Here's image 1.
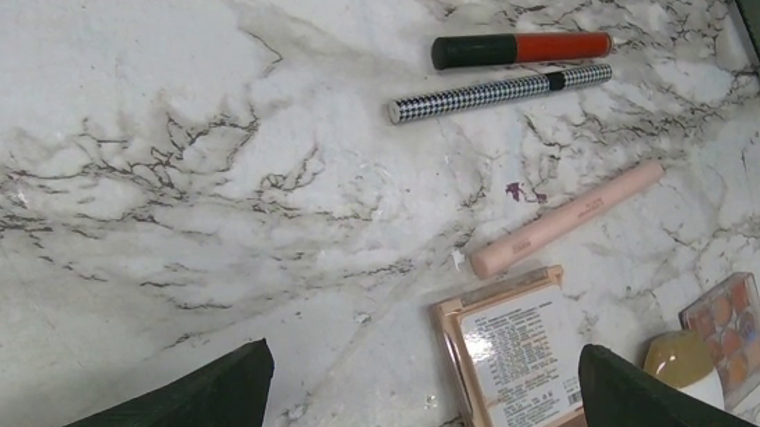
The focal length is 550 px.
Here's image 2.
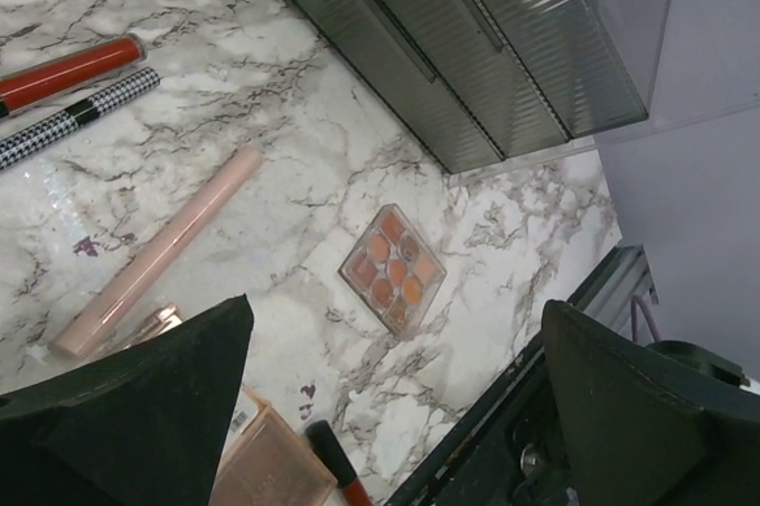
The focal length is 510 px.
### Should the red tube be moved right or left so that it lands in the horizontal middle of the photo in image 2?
right

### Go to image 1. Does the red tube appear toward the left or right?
right

